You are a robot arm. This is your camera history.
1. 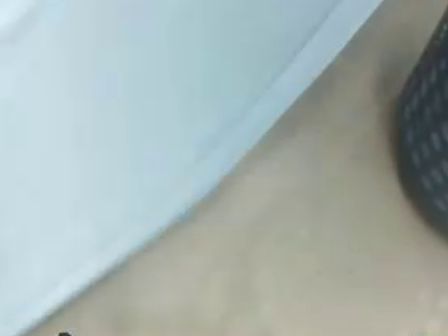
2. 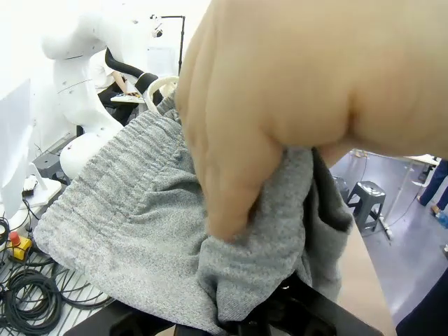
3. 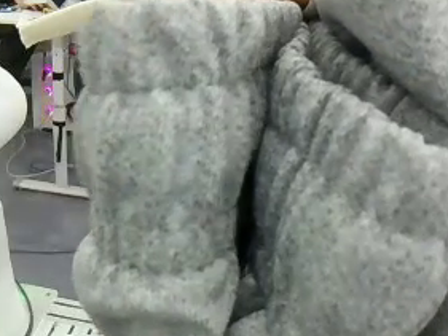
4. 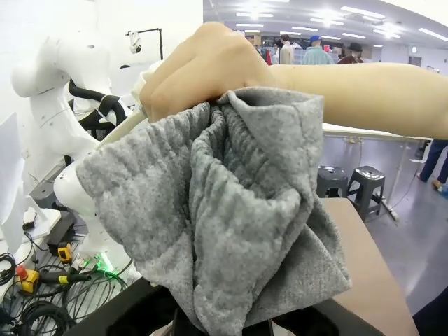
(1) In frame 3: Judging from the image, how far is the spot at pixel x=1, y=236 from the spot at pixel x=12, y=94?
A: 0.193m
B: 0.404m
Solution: A: 0.193m
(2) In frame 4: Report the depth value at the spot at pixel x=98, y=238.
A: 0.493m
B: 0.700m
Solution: B: 0.700m
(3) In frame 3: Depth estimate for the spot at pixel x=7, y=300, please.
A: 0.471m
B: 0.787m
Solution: B: 0.787m
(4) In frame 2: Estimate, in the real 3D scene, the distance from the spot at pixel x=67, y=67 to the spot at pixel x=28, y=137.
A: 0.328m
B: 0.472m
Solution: B: 0.472m
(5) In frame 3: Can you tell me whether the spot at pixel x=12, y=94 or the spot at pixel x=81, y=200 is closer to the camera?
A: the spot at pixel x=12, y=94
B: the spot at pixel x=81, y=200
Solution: A: the spot at pixel x=12, y=94
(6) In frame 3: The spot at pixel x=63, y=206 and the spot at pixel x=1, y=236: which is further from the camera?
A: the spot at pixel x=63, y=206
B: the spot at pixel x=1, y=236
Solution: A: the spot at pixel x=63, y=206
